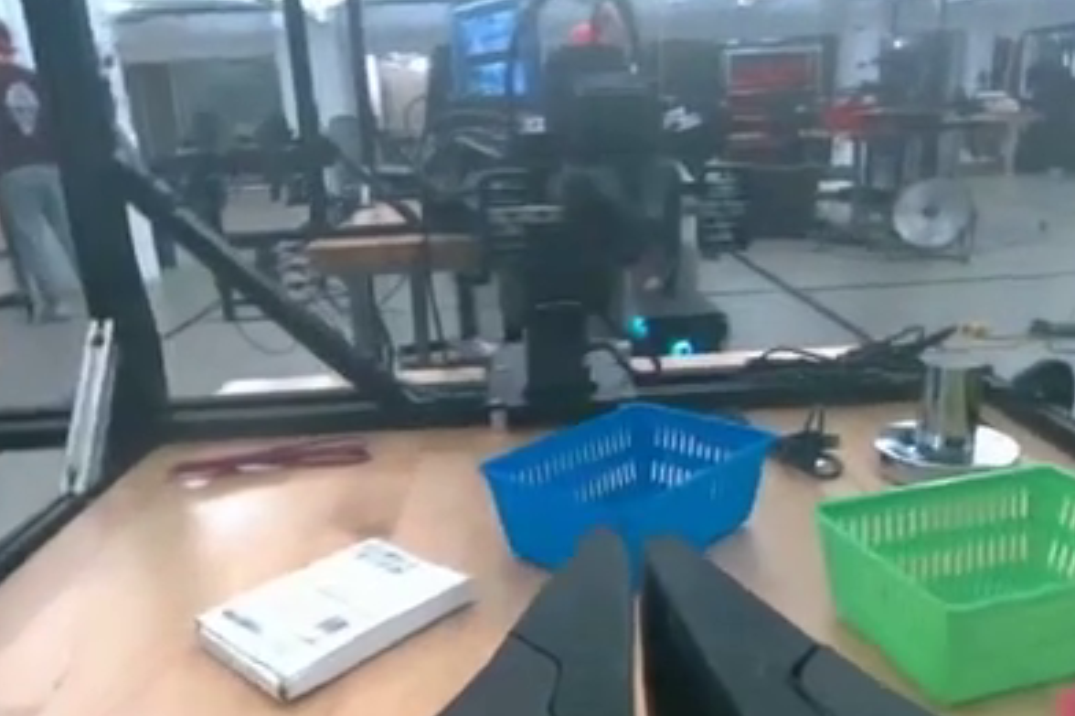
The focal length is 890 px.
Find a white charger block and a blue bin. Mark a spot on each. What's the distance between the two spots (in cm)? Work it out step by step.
White charger block: at (333, 613), depth ≈ 45.1 cm
Blue bin: at (643, 451), depth ≈ 61.9 cm
Difference across the image ≈ 18.7 cm
Depth difference = 61.9 − 45.1 = 16.8 cm
Distance = √(difference across the image² + depth difference²) = √(18.7² + 16.8²) = 25.1 cm
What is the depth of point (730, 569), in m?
0.508
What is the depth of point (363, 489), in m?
0.646
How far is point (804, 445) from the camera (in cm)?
65.2
